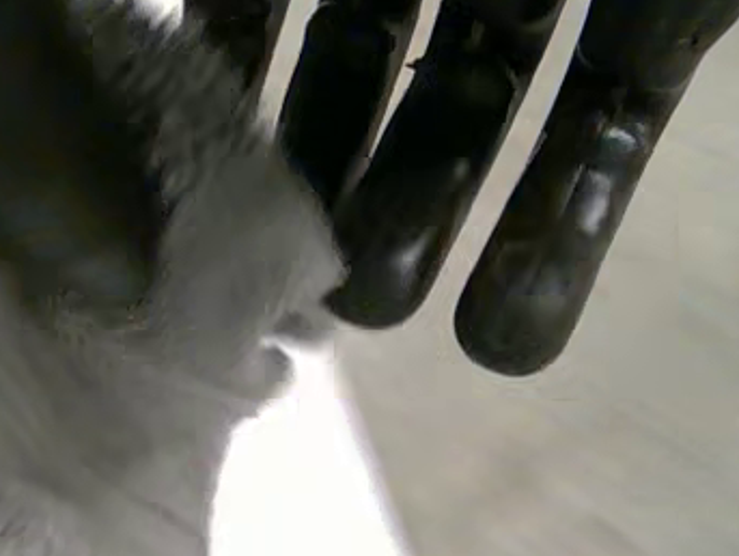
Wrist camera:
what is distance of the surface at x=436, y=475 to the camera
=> About 62.9 cm
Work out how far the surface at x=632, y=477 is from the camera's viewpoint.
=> About 58.3 cm
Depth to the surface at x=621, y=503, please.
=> About 58.1 cm
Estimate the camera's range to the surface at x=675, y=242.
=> About 61.7 cm
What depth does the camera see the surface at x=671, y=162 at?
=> About 63.4 cm
